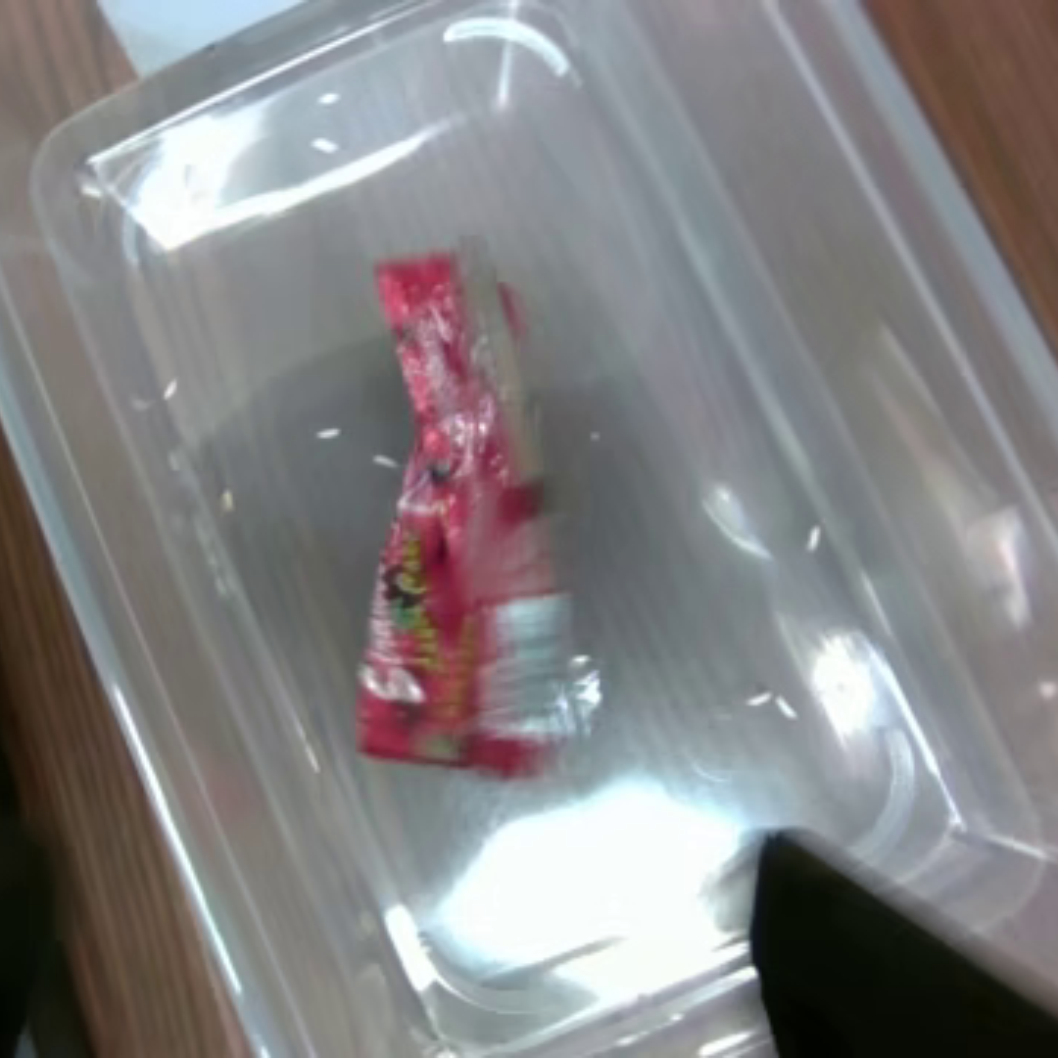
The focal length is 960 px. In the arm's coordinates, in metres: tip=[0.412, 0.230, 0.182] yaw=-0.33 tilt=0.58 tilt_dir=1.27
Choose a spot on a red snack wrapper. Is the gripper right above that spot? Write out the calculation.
Red snack wrapper: pixel (465, 656)
Going straight down, the gripper lands at: (411, 748)
Offset right in the image ≈ 0.012 m
Offset up in the image ≈ 0.020 m
Image right, in the arm's axes = (cos(yaw), sin(yaw)) = (cos(-0.33), sin(-0.33)) = (0.946, -0.324)
Image up, in the arm's axes = (-sin(yaw), cos(yaw)) = (0.324, 0.946)
Move = offset right * image right + offset up * image up = 0.012 * (0.946, -0.324) + 0.020 * (0.324, 0.946) = (0.018, 0.015) m
New position = tip + move = (0.412, 0.230) + (0.018, 0.015) = (0.430, 0.245) m
Distance to move = sqrt(0.018^2 + 0.015^2) = 0.023 m
Lined up (within 0.02 m)? 0.023 >= 0.02, so no
